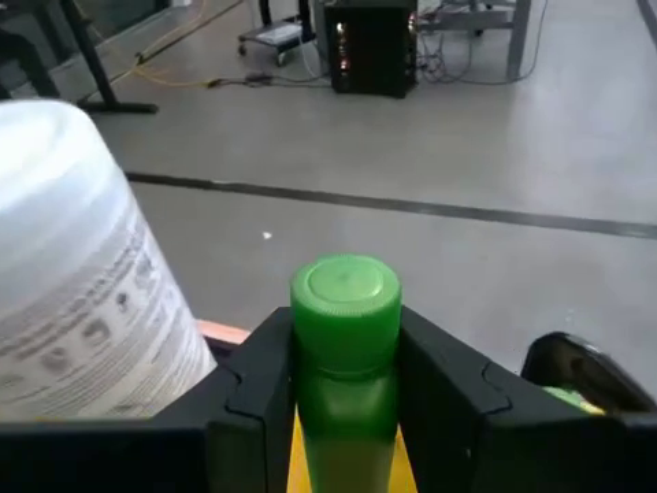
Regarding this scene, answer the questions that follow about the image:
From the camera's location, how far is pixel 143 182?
219.6 cm

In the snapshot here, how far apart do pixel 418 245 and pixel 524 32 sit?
1.745 metres

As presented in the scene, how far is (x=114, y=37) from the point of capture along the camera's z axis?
12.322 ft

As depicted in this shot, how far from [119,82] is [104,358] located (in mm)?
3736

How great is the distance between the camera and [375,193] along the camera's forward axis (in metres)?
1.921

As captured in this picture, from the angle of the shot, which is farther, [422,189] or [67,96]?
[67,96]

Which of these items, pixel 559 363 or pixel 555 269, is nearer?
pixel 559 363

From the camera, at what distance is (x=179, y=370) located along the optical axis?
0.686 ft

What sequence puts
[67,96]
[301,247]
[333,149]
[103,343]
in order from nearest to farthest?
[103,343] → [301,247] → [333,149] → [67,96]

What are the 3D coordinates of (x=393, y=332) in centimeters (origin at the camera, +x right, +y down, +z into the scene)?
(1.3, 1.7, 8.8)

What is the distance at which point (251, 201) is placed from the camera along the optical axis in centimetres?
196.7

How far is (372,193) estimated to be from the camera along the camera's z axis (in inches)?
75.74

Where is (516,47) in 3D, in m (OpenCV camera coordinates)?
(1.093, -1.162, 2.635)

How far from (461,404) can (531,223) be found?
1.787 metres

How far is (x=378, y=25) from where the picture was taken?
94.61 inches

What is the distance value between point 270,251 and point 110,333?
1.557m

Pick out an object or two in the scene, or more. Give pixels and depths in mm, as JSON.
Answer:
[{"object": "cap", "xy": [346, 295], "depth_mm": 84}, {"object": "small green bottle", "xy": [346, 397], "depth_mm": 86}]

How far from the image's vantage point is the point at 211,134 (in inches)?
98.54
